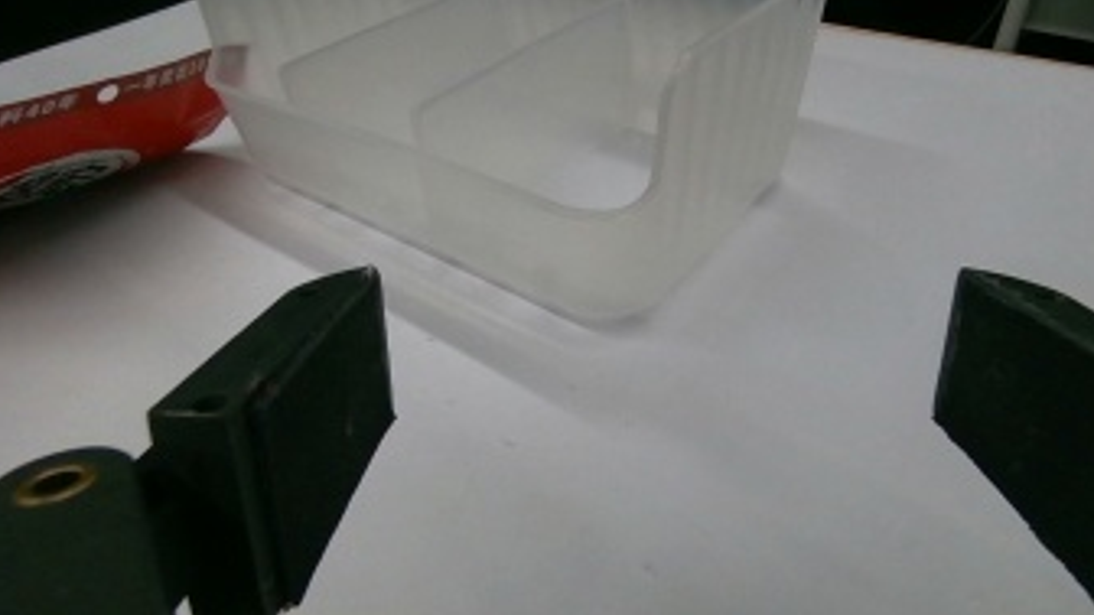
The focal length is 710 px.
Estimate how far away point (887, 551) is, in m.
0.180
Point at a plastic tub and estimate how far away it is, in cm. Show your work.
Location: (532, 86)
Edges: (209, 72), (788, 139)
Size in the image = sqrt((788 - 209)**2 + (139 - 72)**2) = 583 px
True size ~ 24.3 cm
Depth = focal length * true size / size in the image = 710 * 24.3 / 583 = 29.6 cm
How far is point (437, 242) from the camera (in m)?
0.268
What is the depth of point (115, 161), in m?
0.315
